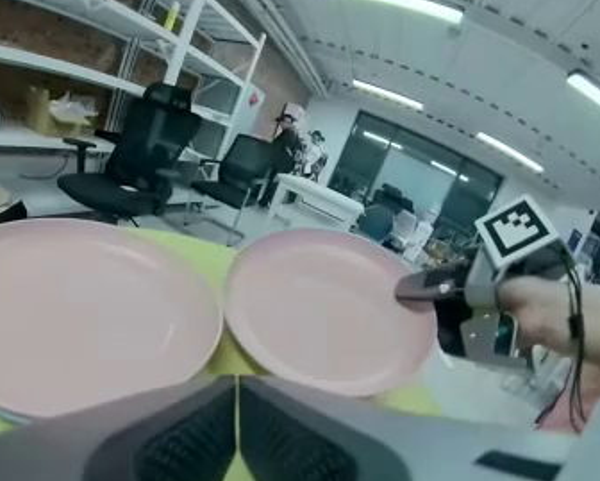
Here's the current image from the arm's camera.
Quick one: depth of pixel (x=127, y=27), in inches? 51.2 inches.
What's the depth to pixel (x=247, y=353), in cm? 25.2 centimeters.
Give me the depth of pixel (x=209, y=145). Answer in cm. 271.4 centimeters.
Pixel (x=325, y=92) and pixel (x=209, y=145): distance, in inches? 138.2 inches.
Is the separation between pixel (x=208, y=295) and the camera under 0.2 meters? No.
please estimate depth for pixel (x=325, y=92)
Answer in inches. 204.0 inches.
